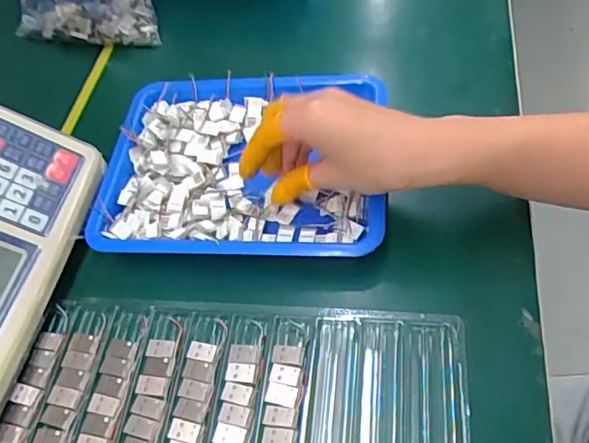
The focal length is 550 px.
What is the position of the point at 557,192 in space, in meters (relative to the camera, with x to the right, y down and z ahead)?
(0.168, -0.018, 0.355)

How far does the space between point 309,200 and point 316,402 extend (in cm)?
14.9

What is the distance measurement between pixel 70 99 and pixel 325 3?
0.298 m

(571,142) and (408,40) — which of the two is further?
(408,40)

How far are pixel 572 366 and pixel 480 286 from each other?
33.30 inches

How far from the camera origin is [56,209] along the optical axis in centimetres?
40.4

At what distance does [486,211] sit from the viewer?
411mm

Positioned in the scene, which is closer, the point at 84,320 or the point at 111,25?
the point at 84,320

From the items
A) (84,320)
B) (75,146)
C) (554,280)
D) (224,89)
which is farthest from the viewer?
(554,280)

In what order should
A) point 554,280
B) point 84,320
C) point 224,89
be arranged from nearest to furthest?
point 84,320 < point 224,89 < point 554,280

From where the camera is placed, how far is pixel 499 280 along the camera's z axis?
370mm

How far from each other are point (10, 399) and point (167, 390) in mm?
103

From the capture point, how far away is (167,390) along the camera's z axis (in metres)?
0.349

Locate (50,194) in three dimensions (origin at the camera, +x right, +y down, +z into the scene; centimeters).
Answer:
(-17.9, -2.0, 40.7)

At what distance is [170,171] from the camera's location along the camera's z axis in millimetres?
441

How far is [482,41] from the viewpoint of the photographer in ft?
1.663

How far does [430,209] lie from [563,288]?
0.795 meters

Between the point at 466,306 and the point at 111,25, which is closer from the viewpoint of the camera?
the point at 466,306

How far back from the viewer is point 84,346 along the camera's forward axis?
373 millimetres

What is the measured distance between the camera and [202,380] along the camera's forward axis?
1.143 feet

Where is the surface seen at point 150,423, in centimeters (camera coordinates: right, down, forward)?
(-8.7, 12.3, 33.7)

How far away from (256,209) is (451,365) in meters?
0.175

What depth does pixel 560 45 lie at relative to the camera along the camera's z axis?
1505 millimetres
